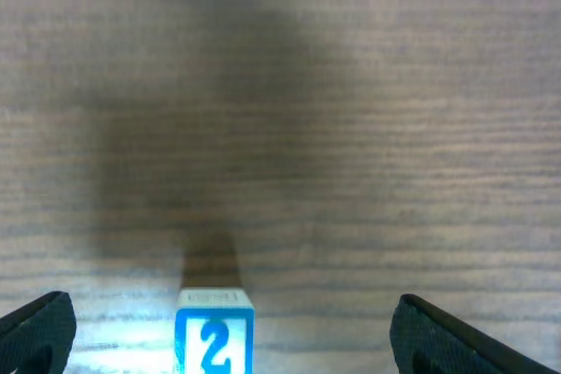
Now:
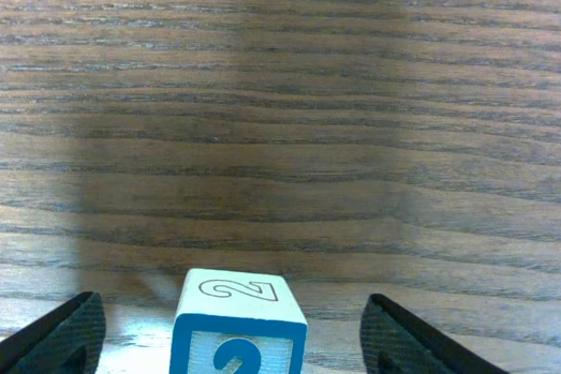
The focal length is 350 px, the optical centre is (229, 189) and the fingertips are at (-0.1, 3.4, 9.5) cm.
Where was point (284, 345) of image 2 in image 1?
[241, 322]
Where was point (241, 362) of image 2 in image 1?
[217, 335]
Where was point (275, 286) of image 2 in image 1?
[236, 293]
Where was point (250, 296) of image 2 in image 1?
[220, 299]
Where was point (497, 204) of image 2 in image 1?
[374, 230]
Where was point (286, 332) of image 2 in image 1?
[242, 315]
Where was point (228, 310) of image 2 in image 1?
[207, 306]
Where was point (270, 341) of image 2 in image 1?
[233, 320]
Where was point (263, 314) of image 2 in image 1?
[228, 306]
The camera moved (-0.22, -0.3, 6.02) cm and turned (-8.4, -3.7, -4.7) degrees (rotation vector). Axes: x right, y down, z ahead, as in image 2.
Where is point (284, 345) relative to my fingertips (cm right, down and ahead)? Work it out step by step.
Match in image 1: (241, 322)
Lens distortion: small
Without the rotation = (241, 322) rotated by (8.4, 3.7, 4.7) degrees = (254, 268)
Disparity in y = 268 - 345 = -77 px
Pixels from centre = 268 - 189 = 79 px
Depth = (focal length * move down - pixels from centre * move ahead) / disparity = (350 * (-0.3) - 79 * 6.02) / (-77) = (-105 - 475.58) / (-77) = -580.58 / (-77) = 7.5 cm
Right of the camera = (x - centre x) * depth / focal length = (284 - 229) * 7.5 / 350 = 1.2 cm
Down from the camera = (y - centre y) * depth / focal length = (345 - 189) * 7.5 / 350 = 3.3 cm
From the fingertips = (right, down, depth) - fingertips = (1.2, 3.3, 7.5) - (-0.1, 3.4, 9.5) = (1.3, -0.1, -2.0) cm
Would closing now pinch that exact spot? yes
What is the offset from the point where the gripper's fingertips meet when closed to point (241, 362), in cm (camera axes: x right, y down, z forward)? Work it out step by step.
Match in image 1: (217, 335)
Lens distortion: small
Without the rotation = (217, 335) rotated by (8.4, 3.7, 4.7) degrees = (230, 277)
Disparity in y = 277 - 362 = -85 px
Pixels from centre = 277 - 189 = 88 px
Depth = (focal length * move down - pixels from centre * move ahead) / disparity = (350 * (-0.3) - 88 * 6.02) / (-85) = (-105 - 529.76) / (-85) = -634.76 / (-85) = 7.5 cm
Right of the camera = (x - centre x) * depth / focal length = (241 - 229) * 7.5 / 350 = 0.3 cm
Down from the camera = (y - centre y) * depth / focal length = (362 - 189) * 7.5 / 350 = 3.7 cm
From the fingertips = (right, down, depth) - fingertips = (0.3, 3.7, 7.5) - (-0.1, 3.4, 9.5) = (0.4, 0.3, -2.0) cm
Would closing now pinch that exact spot? yes
